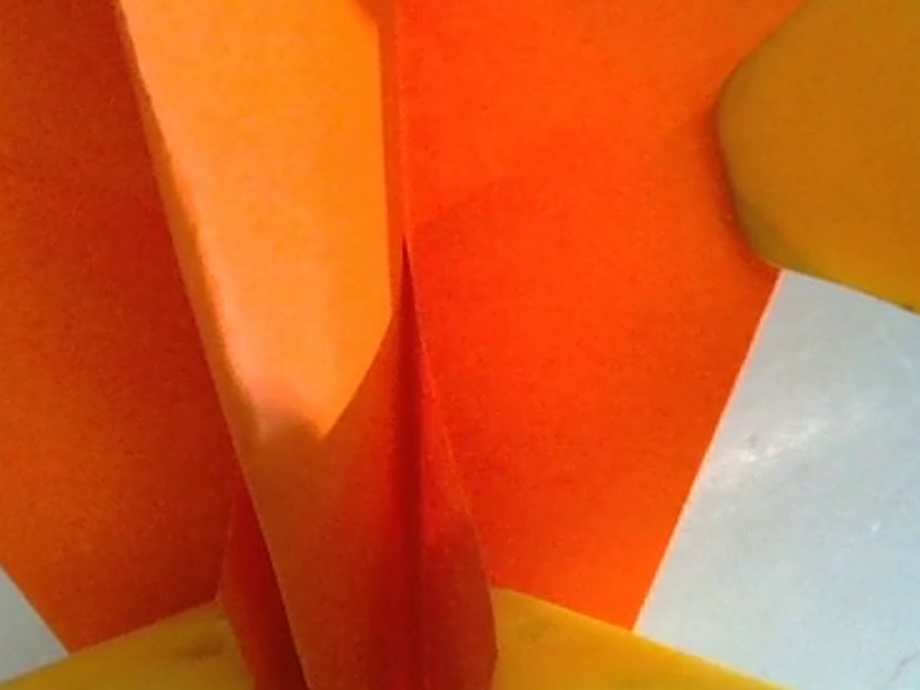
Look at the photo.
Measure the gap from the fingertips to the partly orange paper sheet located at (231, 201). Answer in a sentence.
The partly orange paper sheet located at (231, 201) is located 50 millimeters from the end effector's fingertips.

